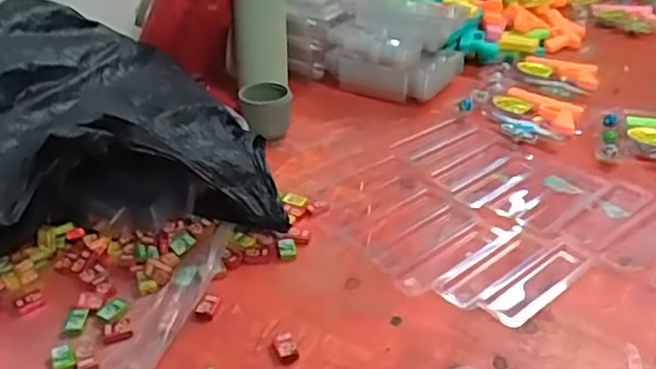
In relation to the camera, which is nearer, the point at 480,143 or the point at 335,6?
the point at 480,143

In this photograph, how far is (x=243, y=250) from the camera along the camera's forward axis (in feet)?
2.090

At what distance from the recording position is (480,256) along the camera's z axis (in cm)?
62.6

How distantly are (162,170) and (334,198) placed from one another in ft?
0.635

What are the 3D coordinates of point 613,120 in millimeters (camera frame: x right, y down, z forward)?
(365, -82, 803)

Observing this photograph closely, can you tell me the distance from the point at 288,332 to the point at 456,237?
0.212 m

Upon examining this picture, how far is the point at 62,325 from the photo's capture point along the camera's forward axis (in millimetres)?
566

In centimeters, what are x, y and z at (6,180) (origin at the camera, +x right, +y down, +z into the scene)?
(-27.1, -0.4, 53.1)

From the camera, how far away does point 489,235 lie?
648 mm

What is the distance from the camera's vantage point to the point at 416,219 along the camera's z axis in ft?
2.227

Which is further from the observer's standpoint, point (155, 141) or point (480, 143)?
point (480, 143)

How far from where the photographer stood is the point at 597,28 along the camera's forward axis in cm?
108.5

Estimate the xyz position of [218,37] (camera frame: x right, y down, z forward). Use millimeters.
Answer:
(-149, -201, 860)

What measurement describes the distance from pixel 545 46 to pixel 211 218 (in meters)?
0.637

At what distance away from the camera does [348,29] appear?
904 mm

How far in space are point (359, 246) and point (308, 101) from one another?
342mm

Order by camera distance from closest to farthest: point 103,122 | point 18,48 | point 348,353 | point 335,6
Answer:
point 348,353
point 103,122
point 18,48
point 335,6

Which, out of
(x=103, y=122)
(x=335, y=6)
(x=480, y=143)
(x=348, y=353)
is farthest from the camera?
(x=335, y=6)

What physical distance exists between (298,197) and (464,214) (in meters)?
0.183

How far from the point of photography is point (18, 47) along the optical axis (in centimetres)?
69.0

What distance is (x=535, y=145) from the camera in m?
0.786

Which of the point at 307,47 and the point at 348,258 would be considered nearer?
the point at 348,258

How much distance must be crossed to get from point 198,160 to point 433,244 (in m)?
0.250
